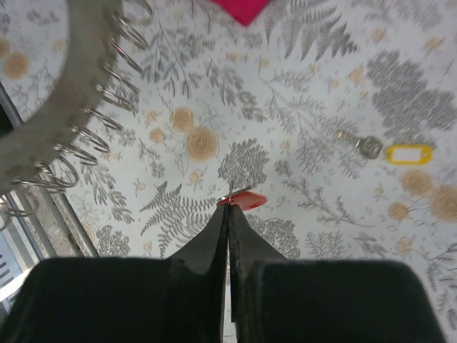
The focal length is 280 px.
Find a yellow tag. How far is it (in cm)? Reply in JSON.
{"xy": [398, 153], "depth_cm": 31.1}
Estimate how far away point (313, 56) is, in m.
0.342
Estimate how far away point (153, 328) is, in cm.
2.9
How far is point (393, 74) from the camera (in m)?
0.328
